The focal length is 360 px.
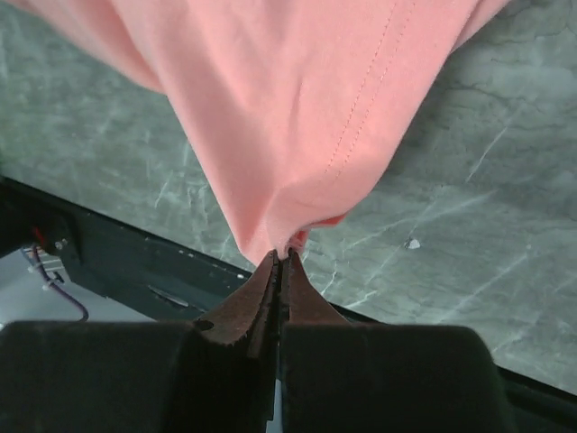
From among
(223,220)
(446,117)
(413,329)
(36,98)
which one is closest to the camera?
(413,329)

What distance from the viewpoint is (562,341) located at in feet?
0.651

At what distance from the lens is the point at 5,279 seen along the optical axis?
521 mm

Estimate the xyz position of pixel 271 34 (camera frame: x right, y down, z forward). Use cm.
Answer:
(-1.1, -8.4, 16.5)

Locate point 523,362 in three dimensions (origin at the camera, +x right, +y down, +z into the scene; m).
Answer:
(0.141, 0.091, 0.216)

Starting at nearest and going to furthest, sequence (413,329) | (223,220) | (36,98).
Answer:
(413,329) < (223,220) < (36,98)

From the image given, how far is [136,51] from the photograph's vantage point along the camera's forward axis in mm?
203

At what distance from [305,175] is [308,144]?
0.051 feet

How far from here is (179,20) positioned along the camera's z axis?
17.9 cm

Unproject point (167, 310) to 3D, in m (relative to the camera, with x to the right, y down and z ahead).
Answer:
(-0.136, 0.102, 0.374)

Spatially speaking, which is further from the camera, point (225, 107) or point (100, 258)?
point (100, 258)

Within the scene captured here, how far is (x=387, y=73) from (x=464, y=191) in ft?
0.247

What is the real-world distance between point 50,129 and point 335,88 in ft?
0.952

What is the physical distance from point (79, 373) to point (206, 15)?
0.604 feet

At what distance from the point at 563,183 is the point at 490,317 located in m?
0.091

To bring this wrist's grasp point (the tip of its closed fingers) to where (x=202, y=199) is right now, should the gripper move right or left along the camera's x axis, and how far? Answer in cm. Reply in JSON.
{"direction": "left", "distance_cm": 6.7}

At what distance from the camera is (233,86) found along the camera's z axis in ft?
0.602

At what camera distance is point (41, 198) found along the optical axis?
1.280 ft

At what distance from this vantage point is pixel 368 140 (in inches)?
6.50

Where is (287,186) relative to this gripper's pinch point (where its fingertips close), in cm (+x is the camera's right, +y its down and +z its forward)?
(0.1, -3.3, 3.6)

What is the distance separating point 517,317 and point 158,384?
0.227 meters

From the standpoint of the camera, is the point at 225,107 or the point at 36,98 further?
the point at 36,98

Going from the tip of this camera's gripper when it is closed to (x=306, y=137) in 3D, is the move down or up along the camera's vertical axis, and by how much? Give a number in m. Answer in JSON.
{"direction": "up", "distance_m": 0.057}

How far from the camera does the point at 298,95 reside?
172mm

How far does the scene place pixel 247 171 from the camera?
0.191 m

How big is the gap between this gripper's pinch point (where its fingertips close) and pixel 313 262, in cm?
10.8

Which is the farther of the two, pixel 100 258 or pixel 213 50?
pixel 100 258
